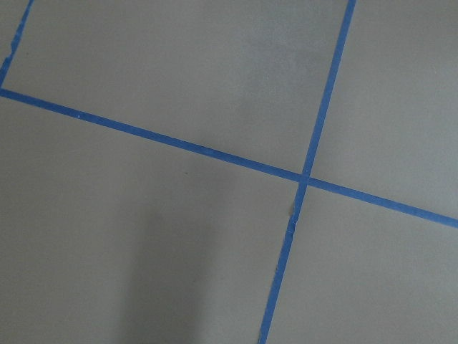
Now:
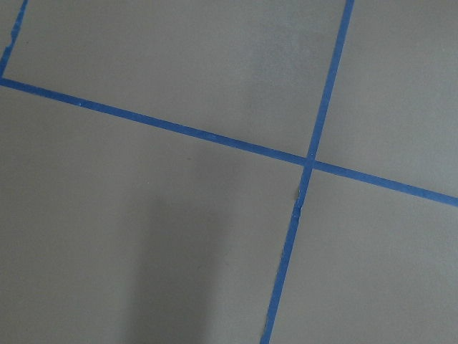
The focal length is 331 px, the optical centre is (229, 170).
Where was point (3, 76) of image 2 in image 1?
[3, 86]
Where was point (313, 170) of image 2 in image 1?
[308, 186]
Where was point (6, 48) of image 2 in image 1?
[6, 59]
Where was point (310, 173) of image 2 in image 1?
[305, 190]
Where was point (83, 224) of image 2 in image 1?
[79, 236]
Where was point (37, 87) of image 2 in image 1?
[36, 99]
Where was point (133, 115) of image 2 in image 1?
[131, 129]
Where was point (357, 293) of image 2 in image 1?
[349, 309]
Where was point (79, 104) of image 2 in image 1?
[78, 116]
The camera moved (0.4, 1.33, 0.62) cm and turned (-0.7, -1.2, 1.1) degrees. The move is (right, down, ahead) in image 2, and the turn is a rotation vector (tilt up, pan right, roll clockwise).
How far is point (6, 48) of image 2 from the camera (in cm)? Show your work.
Same point in image 1: (6, 59)
Lens distortion: small
With the camera's turn undone = (6, 59) rotated by (0.7, 1.2, -1.1) degrees = (13, 60)
Shift in y = 60 - 48 = 12 px
Pixels from centre = 60 - 170 = -110 px
Depth = (focal length · move down - pixels from centre · move ahead) / shift = (331 · 1.33 - (-110) · 0.62) / 12 = (440.23 - (-68.2)) / 12 = 508.43 / 12 = 42.4 cm
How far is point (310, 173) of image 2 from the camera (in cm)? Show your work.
Same point in image 1: (305, 190)
Lens distortion: small
With the camera's turn undone = (305, 190) rotated by (0.7, 1.2, -1.1) degrees = (313, 184)
Shift in y = 184 - 173 = 11 px
Pixels from centre = 184 - 170 = 14 px
Depth = (focal length · move down - pixels from centre · move ahead) / shift = (331 · 1.33 - 14 · 0.62) / 11 = (440.23 - 8.68) / 11 = 431.55 / 11 = 39.2 cm
